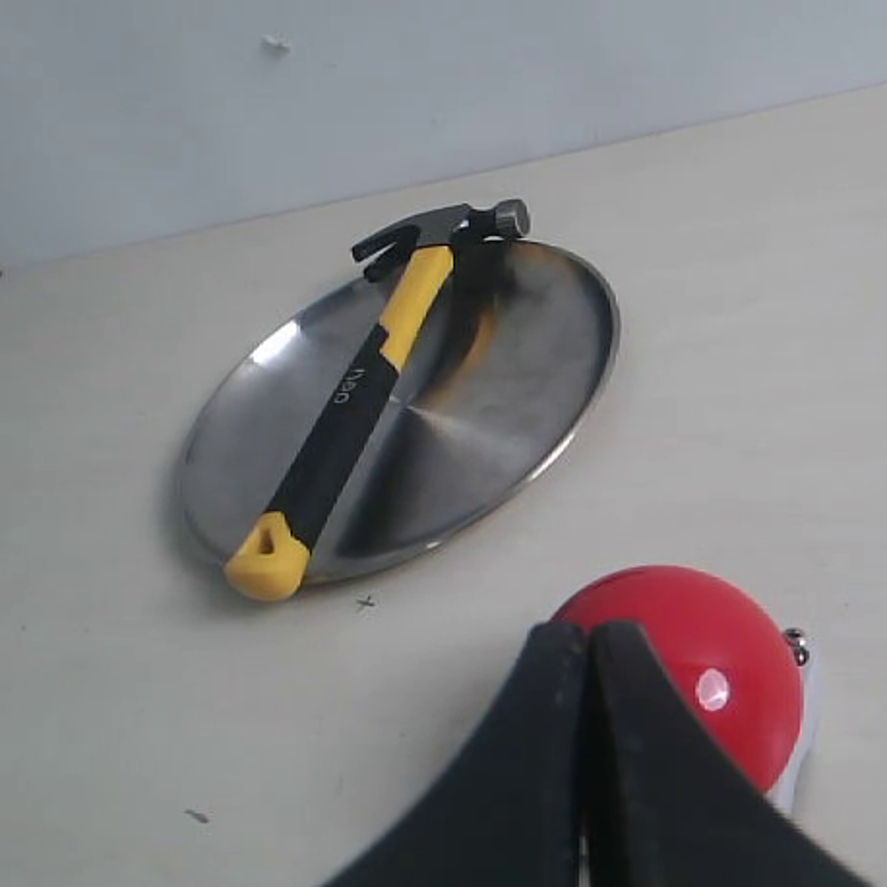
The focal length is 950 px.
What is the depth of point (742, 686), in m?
0.294
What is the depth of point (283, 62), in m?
0.650
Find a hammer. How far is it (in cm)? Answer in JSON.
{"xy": [363, 388], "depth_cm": 47.0}
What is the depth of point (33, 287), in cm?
80.6
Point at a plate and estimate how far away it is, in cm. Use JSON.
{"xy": [487, 388], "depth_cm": 50.8}
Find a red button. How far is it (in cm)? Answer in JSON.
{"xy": [713, 667], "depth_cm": 29.6}
